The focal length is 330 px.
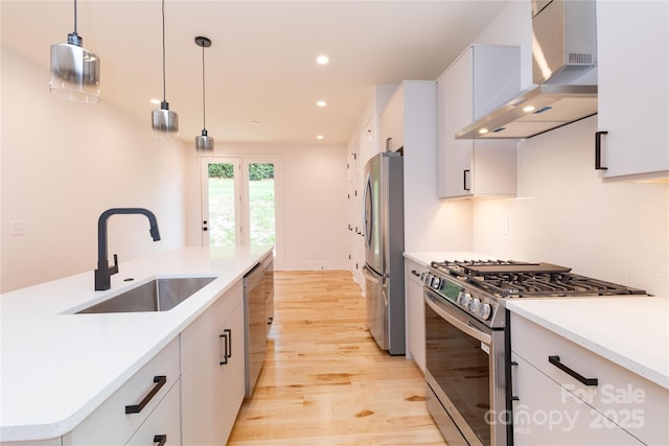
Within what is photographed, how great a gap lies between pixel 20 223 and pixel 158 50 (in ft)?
6.54

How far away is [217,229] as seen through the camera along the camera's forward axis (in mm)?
6879

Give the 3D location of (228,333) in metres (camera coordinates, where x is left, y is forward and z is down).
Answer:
(0.52, 1.63, 0.55)

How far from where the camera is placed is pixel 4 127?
9.27 ft

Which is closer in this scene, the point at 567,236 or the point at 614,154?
the point at 614,154

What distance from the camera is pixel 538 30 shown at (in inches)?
59.1

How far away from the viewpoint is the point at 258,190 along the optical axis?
22.5 feet

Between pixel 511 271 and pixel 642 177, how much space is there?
2.54 ft

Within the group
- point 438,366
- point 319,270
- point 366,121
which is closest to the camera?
point 438,366

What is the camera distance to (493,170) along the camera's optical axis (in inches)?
84.7

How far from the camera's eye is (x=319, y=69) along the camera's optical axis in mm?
3312

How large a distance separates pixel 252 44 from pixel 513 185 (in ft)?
7.74

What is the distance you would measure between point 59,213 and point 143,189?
1728 millimetres

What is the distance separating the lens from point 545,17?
145 cm

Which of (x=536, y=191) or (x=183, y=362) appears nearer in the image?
(x=183, y=362)

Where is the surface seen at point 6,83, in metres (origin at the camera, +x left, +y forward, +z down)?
(2.83, 2.85, -1.21)

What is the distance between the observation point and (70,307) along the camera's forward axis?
1200 millimetres

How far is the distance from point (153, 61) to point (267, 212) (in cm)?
401

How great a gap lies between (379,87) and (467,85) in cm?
181

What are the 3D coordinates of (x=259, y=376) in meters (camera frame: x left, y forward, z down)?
(0.56, 2.45, 1.14)

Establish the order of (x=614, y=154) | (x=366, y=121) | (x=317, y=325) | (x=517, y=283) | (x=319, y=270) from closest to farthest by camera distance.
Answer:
(x=614, y=154) < (x=517, y=283) < (x=317, y=325) < (x=366, y=121) < (x=319, y=270)

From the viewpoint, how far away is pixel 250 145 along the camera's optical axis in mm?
6793

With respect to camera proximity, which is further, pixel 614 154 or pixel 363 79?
pixel 363 79
